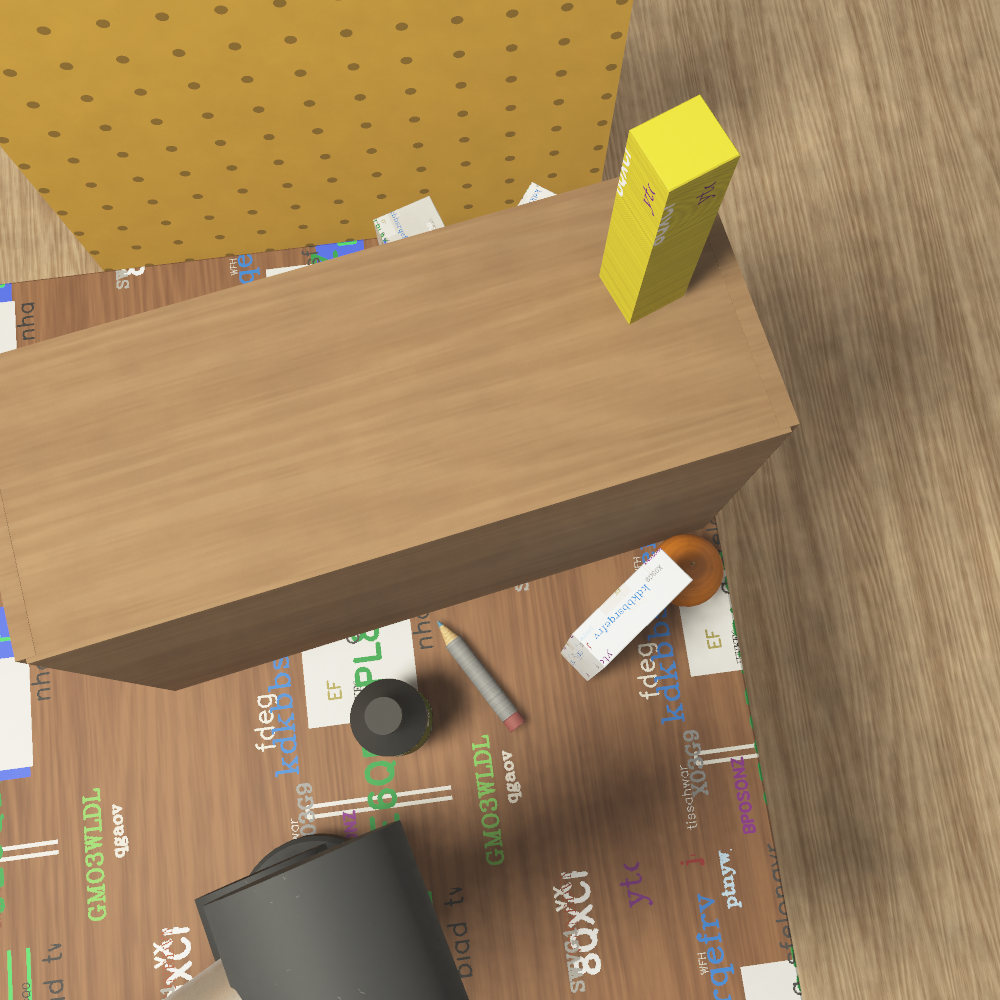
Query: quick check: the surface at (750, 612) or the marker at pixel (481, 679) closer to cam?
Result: the marker at pixel (481, 679)
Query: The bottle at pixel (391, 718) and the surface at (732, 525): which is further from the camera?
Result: the surface at (732, 525)
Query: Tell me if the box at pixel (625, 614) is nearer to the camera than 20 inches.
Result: no
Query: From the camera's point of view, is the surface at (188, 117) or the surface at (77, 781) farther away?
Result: the surface at (188, 117)
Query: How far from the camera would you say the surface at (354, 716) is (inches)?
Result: 36.4 inches
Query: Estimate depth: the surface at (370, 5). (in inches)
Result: 44.6 inches
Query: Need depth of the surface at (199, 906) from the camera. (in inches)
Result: 31.9 inches
